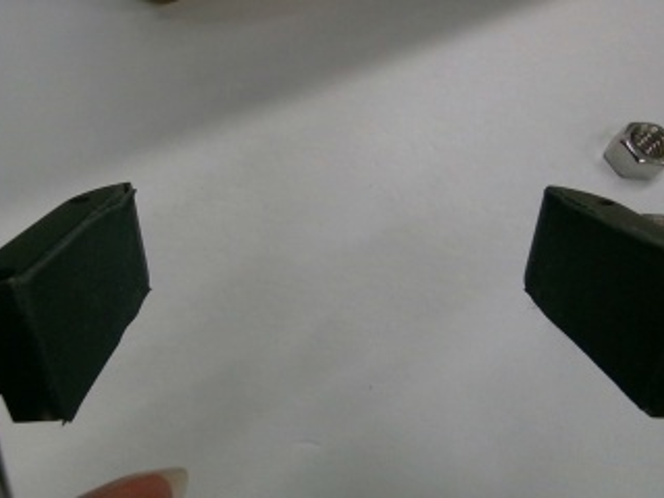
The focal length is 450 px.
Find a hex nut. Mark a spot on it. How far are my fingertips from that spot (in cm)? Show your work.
Where the fingertips would meet: at (331, 229), depth ≈ 10.8 cm
Hex nut: at (642, 150), depth ≈ 18.2 cm
Forward = object depth − fingertip depth = 18.2 − 10.8 = 7.4 cm
Right of the fingertips ≈ 13.0 cm
Down from the fingertips ≈ -3.6 cm
Straight-line distance = √(forward² + right² + down²) = √(7.4² + 13.0² + (-3.6)²) = 15.4 cm
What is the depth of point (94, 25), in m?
0.22
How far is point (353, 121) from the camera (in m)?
0.20
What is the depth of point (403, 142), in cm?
19.5
